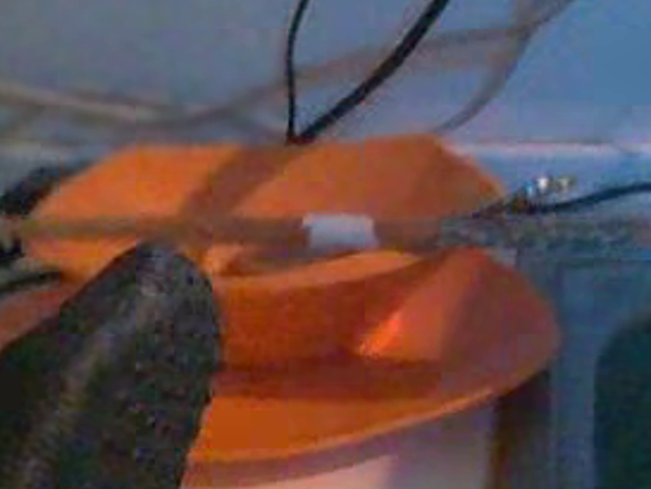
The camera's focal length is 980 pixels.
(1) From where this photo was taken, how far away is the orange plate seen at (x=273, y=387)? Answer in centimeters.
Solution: Roughly 36.4 centimeters from the viewpoint.
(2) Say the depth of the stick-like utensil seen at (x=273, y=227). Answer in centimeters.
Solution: Approximately 34.1 centimeters.
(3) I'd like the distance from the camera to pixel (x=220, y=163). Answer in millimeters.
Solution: Around 468 millimeters.
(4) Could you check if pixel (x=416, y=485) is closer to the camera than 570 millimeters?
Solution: yes
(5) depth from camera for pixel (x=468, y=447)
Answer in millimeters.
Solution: Estimated at 321 millimeters.
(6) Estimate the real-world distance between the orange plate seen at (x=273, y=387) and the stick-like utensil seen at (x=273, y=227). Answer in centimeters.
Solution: Best guess: 6.3 centimeters.
